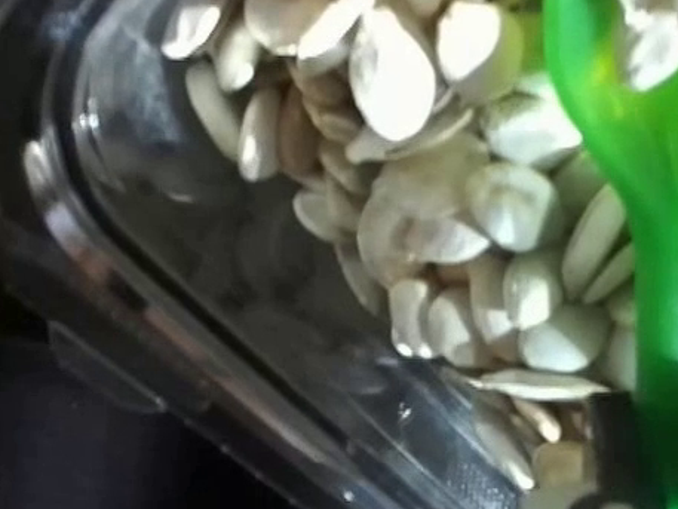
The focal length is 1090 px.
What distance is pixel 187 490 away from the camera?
0.773ft

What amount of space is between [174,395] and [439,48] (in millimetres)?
59

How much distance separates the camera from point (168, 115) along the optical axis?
166 millimetres

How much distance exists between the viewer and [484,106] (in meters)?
0.160

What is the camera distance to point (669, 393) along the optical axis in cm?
15.2

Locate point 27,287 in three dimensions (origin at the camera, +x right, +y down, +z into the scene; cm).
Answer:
(-3.8, 0.4, 14.1)

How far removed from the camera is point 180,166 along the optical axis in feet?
0.543

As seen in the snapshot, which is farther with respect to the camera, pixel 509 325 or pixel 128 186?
pixel 509 325

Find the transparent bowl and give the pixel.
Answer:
(183, 319)

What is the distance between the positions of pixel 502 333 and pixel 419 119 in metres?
0.039

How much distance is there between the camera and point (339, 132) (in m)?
0.164

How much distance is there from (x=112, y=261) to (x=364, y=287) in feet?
0.164

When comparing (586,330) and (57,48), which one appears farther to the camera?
(586,330)

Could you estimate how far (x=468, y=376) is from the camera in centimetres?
18.0

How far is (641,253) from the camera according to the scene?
154 millimetres

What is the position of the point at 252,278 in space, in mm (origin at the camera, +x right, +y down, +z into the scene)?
(-13, 4, 171)

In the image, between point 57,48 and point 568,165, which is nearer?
point 57,48

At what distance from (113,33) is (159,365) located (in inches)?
1.64
